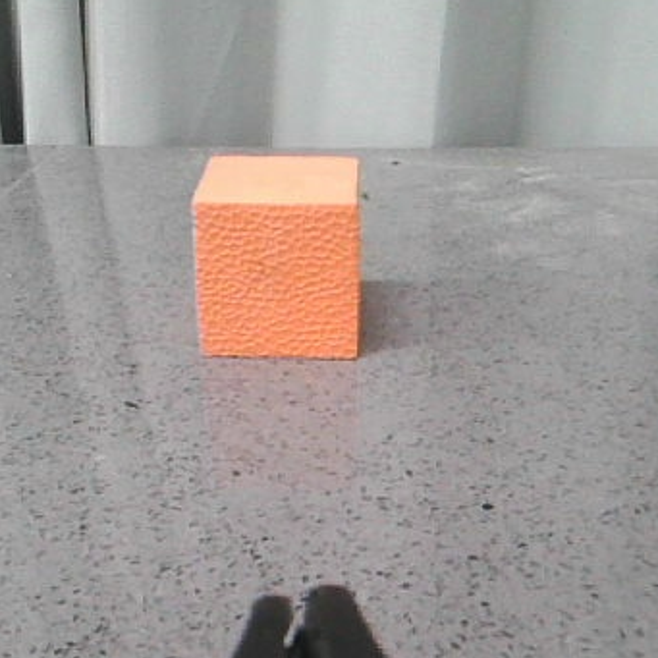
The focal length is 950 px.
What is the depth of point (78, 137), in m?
0.644
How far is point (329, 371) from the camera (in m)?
0.354
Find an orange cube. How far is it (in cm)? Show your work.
Position in the image: (276, 253)
Edge pixels: (195, 257), (359, 257)
Size in pixels = 359 - 195 = 164 px
Actual size ≈ 5.9 cm
Distance from the camera = focal length · actual size / size in pixels = 950 · 5.9 / 164 = 34.2 cm
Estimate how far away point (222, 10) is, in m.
0.614
